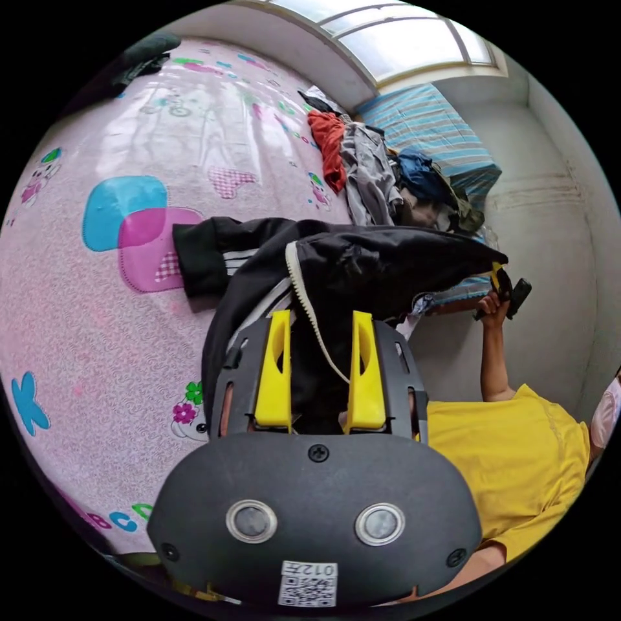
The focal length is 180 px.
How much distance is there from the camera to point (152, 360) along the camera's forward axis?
163 mm

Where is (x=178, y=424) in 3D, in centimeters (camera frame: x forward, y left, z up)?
(16.8, 17.0, -13.6)

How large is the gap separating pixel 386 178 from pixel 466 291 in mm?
1083

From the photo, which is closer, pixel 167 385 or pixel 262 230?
pixel 167 385

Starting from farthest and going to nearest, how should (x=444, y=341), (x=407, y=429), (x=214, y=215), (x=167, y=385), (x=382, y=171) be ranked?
(x=444, y=341)
(x=382, y=171)
(x=214, y=215)
(x=167, y=385)
(x=407, y=429)

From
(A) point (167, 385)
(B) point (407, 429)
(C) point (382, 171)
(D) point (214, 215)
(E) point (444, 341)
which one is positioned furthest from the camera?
(E) point (444, 341)

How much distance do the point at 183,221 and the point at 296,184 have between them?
0.31 meters

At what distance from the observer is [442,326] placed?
1.68 metres

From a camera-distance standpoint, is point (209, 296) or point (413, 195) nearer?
point (209, 296)

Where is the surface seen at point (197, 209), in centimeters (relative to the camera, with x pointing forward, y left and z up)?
(21.6, 17.6, 16.2)

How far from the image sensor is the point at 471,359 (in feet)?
4.96

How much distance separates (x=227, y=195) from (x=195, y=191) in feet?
0.19

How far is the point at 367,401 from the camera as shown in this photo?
0.223 ft

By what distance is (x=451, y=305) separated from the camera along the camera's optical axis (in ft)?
3.92

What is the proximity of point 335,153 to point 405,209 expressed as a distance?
0.42m

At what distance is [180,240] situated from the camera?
185mm

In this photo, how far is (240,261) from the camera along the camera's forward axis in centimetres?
23.5

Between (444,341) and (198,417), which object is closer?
(198,417)

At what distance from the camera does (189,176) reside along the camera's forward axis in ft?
0.66

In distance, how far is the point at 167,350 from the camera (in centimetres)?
17.8

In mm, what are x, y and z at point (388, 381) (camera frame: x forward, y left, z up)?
(74, -34, -29)

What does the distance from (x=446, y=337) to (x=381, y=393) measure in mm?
2160

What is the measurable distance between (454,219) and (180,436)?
56.31 inches
